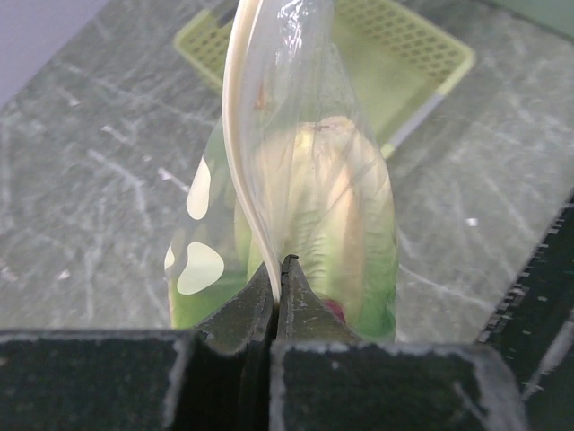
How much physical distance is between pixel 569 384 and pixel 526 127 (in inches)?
11.60

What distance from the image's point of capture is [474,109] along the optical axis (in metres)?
0.481

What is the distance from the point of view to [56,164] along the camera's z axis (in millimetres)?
545

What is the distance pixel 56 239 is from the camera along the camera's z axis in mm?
511

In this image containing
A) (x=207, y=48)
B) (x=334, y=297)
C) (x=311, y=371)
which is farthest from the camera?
(x=207, y=48)

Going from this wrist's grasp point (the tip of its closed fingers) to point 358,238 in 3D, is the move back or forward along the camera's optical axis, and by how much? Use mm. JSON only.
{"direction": "forward", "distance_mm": 26}

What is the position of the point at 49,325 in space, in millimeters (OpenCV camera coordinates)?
(-290, 134, 479)

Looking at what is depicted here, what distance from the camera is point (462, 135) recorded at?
474 mm

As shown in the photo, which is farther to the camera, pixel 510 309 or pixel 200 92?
pixel 200 92

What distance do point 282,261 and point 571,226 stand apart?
432 millimetres

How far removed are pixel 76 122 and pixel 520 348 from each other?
2.075ft

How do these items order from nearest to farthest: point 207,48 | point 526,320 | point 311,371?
point 311,371 < point 526,320 < point 207,48

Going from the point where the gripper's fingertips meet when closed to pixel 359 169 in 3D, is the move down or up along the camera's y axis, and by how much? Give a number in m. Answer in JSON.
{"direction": "up", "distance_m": 0.039}

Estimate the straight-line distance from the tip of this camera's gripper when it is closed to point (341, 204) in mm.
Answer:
40

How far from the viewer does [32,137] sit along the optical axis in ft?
1.849

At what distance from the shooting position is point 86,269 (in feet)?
1.617

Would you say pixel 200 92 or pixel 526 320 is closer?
pixel 526 320

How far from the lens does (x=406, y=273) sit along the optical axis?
0.436 metres

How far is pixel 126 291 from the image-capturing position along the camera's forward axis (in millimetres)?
477

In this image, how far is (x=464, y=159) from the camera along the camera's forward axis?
0.465 metres

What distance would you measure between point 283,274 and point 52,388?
0.092 m

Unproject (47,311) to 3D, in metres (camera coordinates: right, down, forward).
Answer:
(-0.295, 0.118, 0.484)

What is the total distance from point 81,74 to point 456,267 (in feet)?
1.927

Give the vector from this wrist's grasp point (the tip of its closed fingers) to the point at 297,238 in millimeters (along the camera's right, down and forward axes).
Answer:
(5, -9, 15)

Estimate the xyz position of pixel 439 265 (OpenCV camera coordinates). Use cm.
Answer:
(17.4, 5.7, 43.4)

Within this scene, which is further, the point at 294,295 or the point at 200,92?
the point at 200,92

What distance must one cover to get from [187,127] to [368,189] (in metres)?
0.408
